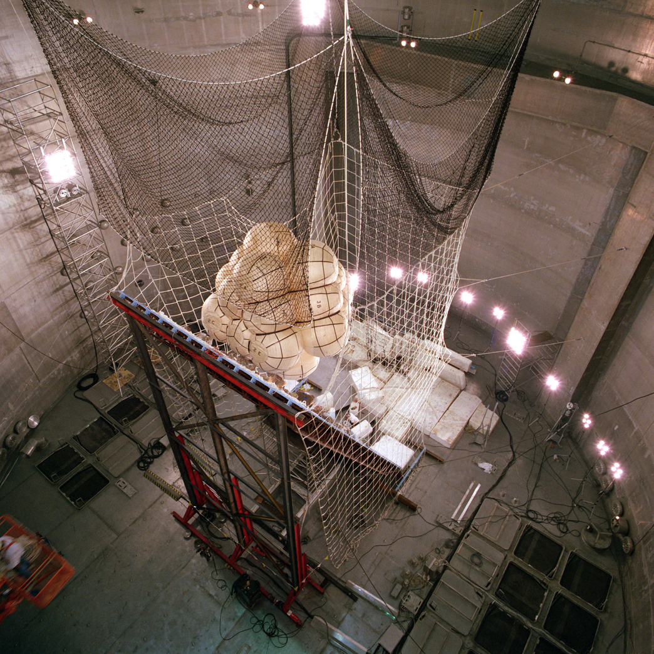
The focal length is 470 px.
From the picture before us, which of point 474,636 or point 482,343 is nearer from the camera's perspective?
point 474,636

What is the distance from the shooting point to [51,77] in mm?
5309

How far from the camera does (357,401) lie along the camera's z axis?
6059 millimetres

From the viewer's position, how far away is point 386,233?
561 centimetres

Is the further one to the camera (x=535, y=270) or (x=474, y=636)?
(x=535, y=270)

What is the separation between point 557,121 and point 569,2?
46.1 inches

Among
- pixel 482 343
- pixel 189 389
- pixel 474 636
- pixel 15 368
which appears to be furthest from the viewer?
pixel 482 343

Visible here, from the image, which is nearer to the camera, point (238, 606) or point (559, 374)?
point (238, 606)

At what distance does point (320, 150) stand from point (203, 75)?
239cm

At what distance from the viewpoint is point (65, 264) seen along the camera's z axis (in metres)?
6.15

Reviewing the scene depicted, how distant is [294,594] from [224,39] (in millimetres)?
6560

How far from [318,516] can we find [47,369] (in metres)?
4.15

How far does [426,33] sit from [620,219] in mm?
3361

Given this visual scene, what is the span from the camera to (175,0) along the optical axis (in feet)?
18.2

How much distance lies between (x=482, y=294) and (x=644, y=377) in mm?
2788

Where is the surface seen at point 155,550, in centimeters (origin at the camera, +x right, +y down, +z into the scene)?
(-188, 246, 516)

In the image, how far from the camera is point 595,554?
5215mm

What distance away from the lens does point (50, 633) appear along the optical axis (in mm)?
4586

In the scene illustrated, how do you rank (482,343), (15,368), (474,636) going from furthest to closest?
(482,343)
(15,368)
(474,636)

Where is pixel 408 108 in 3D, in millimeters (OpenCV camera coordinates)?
(1060, -2860, 6137)

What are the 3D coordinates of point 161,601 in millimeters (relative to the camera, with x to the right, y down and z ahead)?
(-1687, 2798, 4785)

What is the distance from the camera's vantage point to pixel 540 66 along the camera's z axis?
5.46 m

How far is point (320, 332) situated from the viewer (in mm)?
3881
